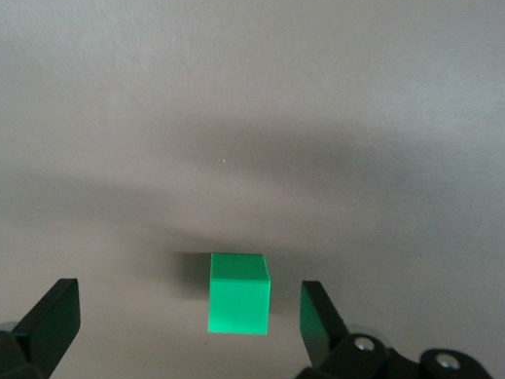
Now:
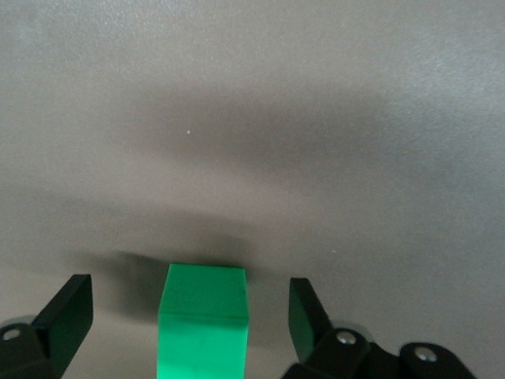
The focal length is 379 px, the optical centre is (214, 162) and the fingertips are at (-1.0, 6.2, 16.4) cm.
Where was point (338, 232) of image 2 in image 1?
[329, 227]
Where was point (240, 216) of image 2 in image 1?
[259, 215]
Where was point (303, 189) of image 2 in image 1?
[301, 196]
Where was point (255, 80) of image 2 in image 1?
[261, 112]
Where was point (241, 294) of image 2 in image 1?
[263, 269]
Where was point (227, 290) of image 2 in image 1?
[253, 267]
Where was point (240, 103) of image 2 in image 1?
[251, 129]
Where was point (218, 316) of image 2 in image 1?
[248, 282]
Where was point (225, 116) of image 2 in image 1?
[241, 139]
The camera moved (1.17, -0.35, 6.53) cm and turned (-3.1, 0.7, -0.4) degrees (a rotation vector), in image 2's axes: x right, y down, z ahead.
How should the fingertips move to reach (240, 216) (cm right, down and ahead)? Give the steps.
In image 1: (259, 215)
Lens distortion: small
Corrected for the turn = (259, 215) rotated by (3.1, -0.7, 0.4) degrees = (254, 194)
Parallax in y = 194 − 216 = -22 px
Pixels from centre = 194 − 162 = 32 px
Depth = (focal length × move down − pixels from centre × move ahead) / parallax = (379 × (-0.35) − 32 × 6.53) / (-22) = (-132.65 − 208.96) / (-22) = -341.61 / (-22) = 15.5 cm
Right of the camera = (x − centre x) × depth / focal length = (240 − 214) × 15.5 / 379 = 1.1 cm
Down from the camera = (y − centre y) × depth / focal length = (216 − 162) × 15.5 / 379 = 2.2 cm
From the fingertips = (right, down, depth) − fingertips = (1.1, 2.2, 15.5) − (-1.0, 6.2, 16.4) = (2.1, -4.0, -0.9) cm
Between the fingers? no
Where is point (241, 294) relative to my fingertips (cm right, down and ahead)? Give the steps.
In image 1: (263, 269)
Lens distortion: small
Corrected for the turn = (263, 269) rotated by (3.1, -0.7, 0.4) degrees = (257, 247)
Parallax in y = 247 − 294 = -47 px
Pixels from centre = 247 − 162 = 85 px
Depth = (focal length × move down − pixels from centre × move ahead) / parallax = (379 × (-0.35) − 85 × 6.53) / (-47) = (-132.65 − 555.05) / (-47) = -687.7 / (-47) = 14.6 cm
Right of the camera = (x − centre x) × depth / focal length = (241 − 214) × 14.6 / 379 = 1.0 cm
Down from the camera = (y − centre y) × depth / focal length = (294 − 162) × 14.6 / 379 = 5.1 cm
From the fingertips = (right, down, depth) − fingertips = (1.0, 5.1, 14.6) − (-1.0, 6.2, 16.4) = (2.0, -1.1, -1.8) cm
Between the fingers? maybe
